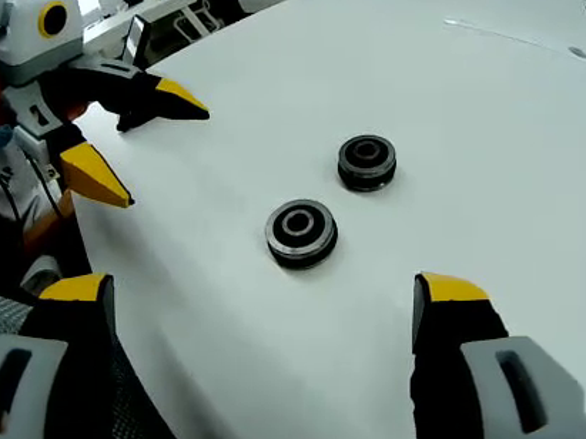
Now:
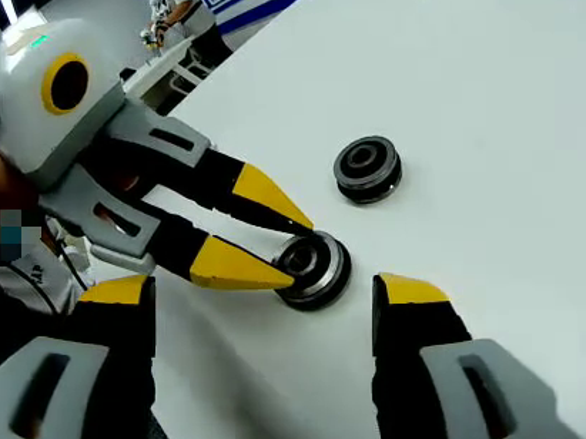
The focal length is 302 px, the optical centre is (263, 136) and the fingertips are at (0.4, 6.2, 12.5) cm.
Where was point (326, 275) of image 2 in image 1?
[318, 241]
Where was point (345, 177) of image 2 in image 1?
[348, 163]
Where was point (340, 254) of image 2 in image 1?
[331, 226]
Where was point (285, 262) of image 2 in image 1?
[283, 222]
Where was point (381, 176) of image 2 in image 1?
[379, 171]
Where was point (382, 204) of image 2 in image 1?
[373, 195]
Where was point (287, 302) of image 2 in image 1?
[273, 255]
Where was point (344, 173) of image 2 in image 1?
[347, 159]
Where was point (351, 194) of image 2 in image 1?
[347, 179]
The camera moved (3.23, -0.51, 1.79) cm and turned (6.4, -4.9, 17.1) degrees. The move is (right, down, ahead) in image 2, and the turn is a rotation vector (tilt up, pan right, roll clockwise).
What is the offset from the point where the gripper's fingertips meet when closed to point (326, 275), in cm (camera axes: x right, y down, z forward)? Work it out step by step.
In image 1: (318, 241)
Lens distortion: noticeable, but triangulation still works here
Without the rotation = (318, 241) rotated by (-6.4, 4.9, -17.1) degrees = (384, 256)
Disparity in x = 384 - 326 = 58 px
Pixels from centre = 384 - 263 = 121 px
Depth = (focal length × move right - pixels from centre × move ahead) / disparity = (302 × 3.23 - 121 × 1.79) / 58 = (975.46 - 216.59) / 58 = 758.87 / 58 = 13.1 cm
Right of the camera ≈ 3.0 cm
Down from the camera ≈ 6.6 cm
Offset = (right, down, depth) - fingertips = (3.0, 6.6, 13.1) - (0.4, 6.2, 12.5) = (2.6, 0.4, 0.6) cm
Would closing now pinch that exact spot? maybe
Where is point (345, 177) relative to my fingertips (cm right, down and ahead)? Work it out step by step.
In image 1: (348, 163)
Lens distortion: small
Without the rotation = (348, 163) rotated by (-6.4, 4.9, -17.1) degrees = (387, 167)
Disparity in x = 387 - 345 = 42 px
Pixels from centre = 387 - 263 = 124 px
Depth = (focal length × move right - pixels from centre × move ahead) / disparity = (302 × 3.23 - 124 × 1.79) / 42 = (975.46 - 221.96) / 42 = 753.5 / 42 = 17.9 cm
Right of the camera ≈ 5.0 cm
Down from the camera ≈ 2.5 cm
Offset = (right, down, depth) - fingertips = (5.0, 2.5, 17.9) - (0.4, 6.2, 12.5) = (4.6, -3.7, 5.4) cm
Would closing now pinch that exact spot? no
